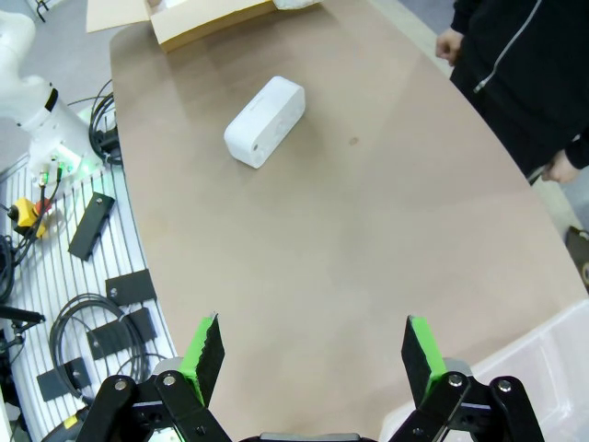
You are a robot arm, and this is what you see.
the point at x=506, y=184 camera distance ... 457 millimetres.
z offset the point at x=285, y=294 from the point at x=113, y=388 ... 340 millimetres.
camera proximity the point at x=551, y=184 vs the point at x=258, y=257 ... The point at x=258, y=257.
